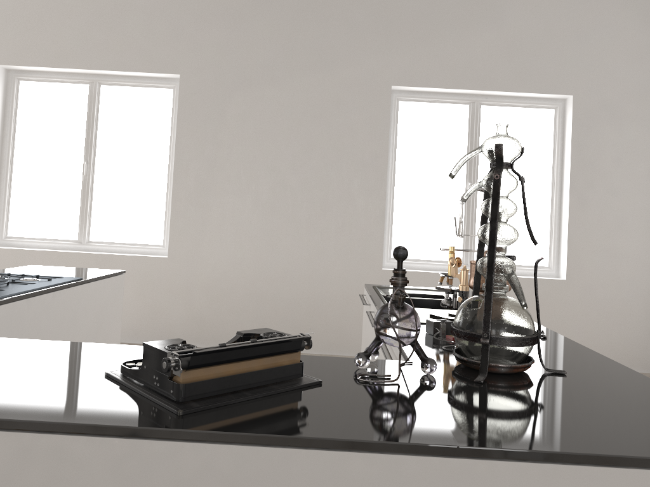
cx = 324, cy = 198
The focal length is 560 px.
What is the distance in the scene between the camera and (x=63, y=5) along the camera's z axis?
547 cm

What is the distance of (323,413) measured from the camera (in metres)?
1.06

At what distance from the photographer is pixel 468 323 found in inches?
56.8

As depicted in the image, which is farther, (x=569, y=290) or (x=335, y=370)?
(x=569, y=290)

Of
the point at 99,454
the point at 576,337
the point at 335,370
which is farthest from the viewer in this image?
the point at 576,337

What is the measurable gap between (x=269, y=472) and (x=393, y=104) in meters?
4.89

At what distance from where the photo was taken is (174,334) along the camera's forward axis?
5330mm

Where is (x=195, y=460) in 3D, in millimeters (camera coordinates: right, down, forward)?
(-216, 439, 940)

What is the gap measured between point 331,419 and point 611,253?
16.7 feet

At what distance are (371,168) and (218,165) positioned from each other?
1476 millimetres

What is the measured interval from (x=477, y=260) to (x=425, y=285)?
12.6 feet

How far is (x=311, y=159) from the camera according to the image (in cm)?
539

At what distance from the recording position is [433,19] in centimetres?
543

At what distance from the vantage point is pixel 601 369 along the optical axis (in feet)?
5.05

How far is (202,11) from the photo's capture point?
5.46m

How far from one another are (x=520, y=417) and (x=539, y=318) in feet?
1.40

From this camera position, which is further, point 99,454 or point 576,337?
point 576,337

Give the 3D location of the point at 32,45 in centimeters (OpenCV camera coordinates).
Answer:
(-284, -149, 545)

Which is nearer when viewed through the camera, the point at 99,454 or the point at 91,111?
the point at 99,454

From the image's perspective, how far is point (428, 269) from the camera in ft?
18.1

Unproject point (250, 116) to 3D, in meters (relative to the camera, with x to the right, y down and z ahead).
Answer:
(-0.72, -0.79, 5.41)

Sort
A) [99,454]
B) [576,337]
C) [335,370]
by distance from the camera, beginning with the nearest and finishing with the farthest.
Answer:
[99,454] → [335,370] → [576,337]

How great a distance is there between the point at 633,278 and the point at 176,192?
4421 mm
